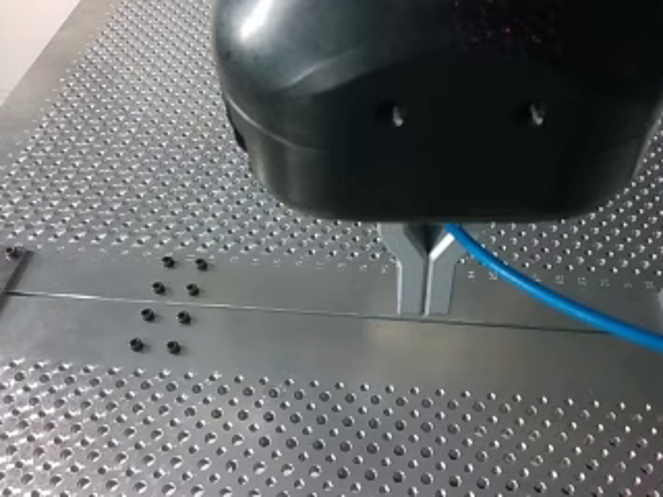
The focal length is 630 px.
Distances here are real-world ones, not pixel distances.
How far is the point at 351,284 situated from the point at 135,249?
0.20m

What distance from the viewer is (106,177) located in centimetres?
67.1

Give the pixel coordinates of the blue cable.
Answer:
[606, 317]

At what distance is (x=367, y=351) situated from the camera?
1.688 feet

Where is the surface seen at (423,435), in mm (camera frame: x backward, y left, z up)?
(-462, -69, -140)

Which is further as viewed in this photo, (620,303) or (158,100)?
(158,100)

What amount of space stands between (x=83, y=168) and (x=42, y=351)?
22.6 cm

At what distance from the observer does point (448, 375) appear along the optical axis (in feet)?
1.63

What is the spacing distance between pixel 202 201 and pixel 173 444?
0.844 ft

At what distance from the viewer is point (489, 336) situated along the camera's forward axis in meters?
0.52

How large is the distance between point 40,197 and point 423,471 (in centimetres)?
46.1

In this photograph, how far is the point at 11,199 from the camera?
2.135ft

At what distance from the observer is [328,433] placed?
0.47 meters

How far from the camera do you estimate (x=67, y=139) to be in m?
0.71

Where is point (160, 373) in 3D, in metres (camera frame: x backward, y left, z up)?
(-0.510, 0.135, -0.100)

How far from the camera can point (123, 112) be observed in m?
0.74

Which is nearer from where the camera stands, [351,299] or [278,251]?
[351,299]

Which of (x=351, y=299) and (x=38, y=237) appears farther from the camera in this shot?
(x=38, y=237)
